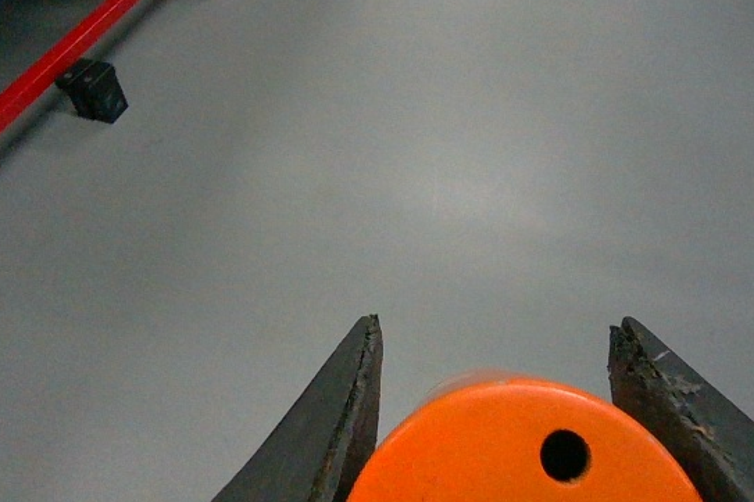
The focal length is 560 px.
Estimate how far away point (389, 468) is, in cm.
6.7
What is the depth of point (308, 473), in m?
0.060
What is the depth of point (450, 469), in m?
0.066
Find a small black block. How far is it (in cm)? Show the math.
Pixel: (90, 83)
Edges: (74, 106), (116, 76)
Apparent size = √((116 - 74)² + (106 - 76)²) = 52 px
True size ≈ 12.7 cm
Depth = focal length × true size / apparent size = 560 × 12.7 / 52 = 136.8 cm
